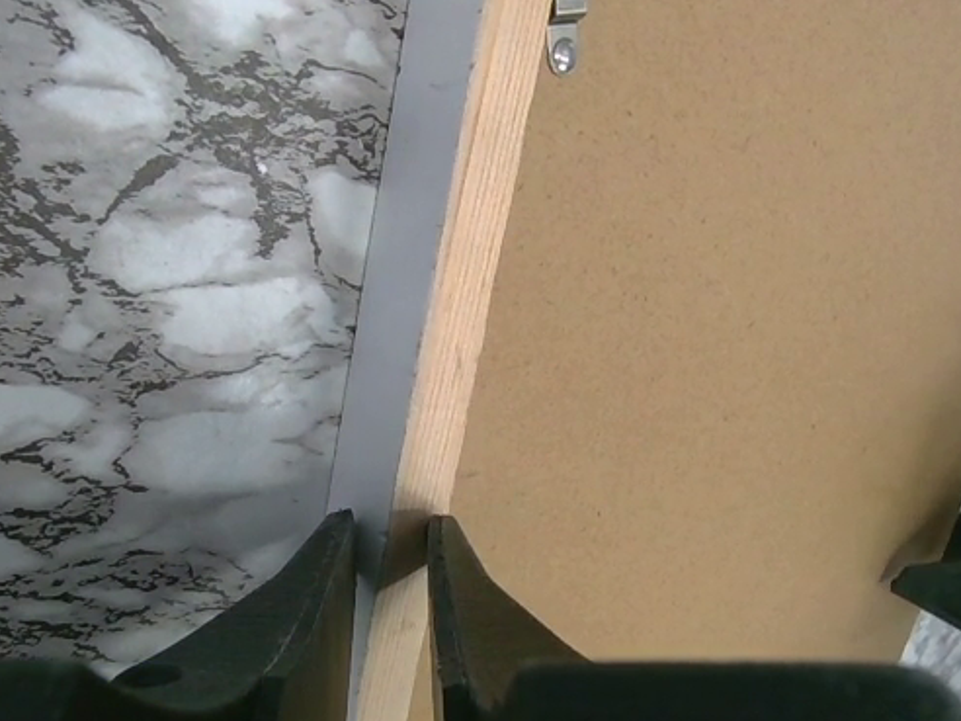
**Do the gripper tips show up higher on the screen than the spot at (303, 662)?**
yes

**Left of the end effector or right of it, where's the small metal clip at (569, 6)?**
right

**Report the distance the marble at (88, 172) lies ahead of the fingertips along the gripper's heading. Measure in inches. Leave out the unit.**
0.8

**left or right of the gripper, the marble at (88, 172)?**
left

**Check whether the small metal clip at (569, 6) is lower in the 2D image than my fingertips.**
no

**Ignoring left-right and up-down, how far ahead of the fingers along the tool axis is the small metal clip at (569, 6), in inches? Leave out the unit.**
2.7

